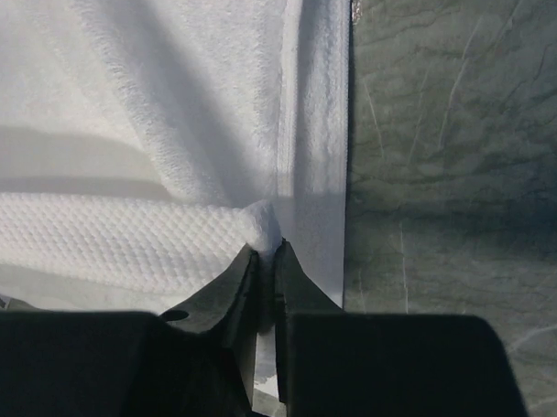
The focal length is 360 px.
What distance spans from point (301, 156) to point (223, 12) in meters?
0.072

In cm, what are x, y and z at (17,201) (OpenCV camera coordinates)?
(-14.9, -0.4, 20.6)

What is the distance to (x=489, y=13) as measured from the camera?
124 millimetres

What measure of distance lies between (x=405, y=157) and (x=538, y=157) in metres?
0.049

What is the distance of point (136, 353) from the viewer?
0.034 m

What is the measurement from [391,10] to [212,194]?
4.54 inches

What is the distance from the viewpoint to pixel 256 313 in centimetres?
11.6

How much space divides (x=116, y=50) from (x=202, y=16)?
0.049 m

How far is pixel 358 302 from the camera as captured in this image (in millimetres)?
193

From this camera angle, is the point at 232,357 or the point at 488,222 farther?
the point at 488,222

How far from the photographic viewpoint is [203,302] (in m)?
0.084

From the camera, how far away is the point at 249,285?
9.9 centimetres

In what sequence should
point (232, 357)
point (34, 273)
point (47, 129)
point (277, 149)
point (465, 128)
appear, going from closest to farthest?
1. point (232, 357)
2. point (465, 128)
3. point (277, 149)
4. point (47, 129)
5. point (34, 273)

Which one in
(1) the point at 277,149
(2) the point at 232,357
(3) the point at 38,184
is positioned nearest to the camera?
(2) the point at 232,357

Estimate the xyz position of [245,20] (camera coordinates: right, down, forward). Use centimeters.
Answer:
(-1.5, -8.2, 15.5)

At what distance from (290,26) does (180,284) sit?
12.3 centimetres

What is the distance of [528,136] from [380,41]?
6.7 centimetres

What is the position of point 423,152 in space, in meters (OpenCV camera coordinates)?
(0.062, -0.024, 0.151)

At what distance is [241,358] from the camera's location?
0.263 ft

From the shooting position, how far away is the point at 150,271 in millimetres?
175

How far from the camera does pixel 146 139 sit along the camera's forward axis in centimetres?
18.7

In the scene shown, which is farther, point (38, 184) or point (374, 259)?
point (38, 184)

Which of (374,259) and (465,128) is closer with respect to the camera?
(465,128)
